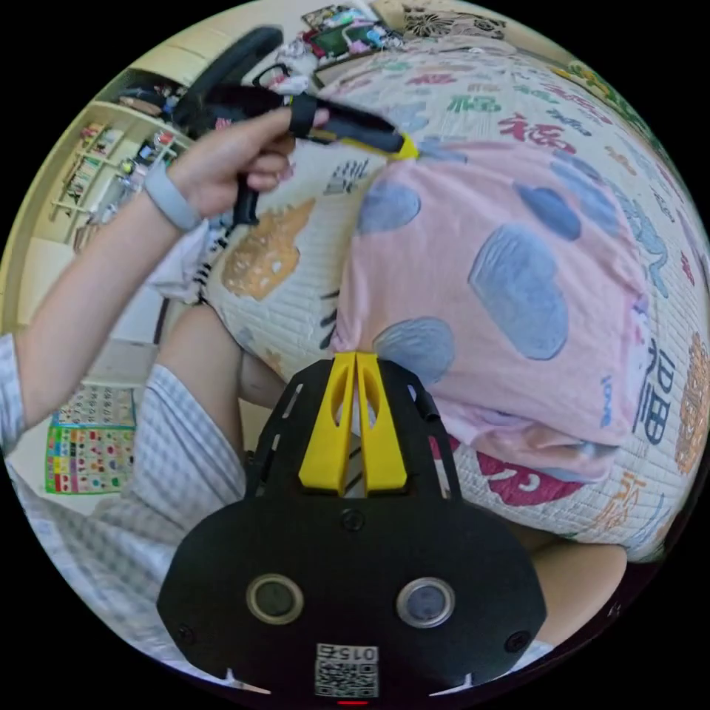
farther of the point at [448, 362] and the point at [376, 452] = The point at [448, 362].
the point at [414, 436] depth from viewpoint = 7.2 centimeters.
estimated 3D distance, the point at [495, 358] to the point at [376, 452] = 7.9 centimeters.
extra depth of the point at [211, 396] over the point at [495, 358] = 12.9 centimeters.
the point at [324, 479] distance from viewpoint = 5.9 centimeters.
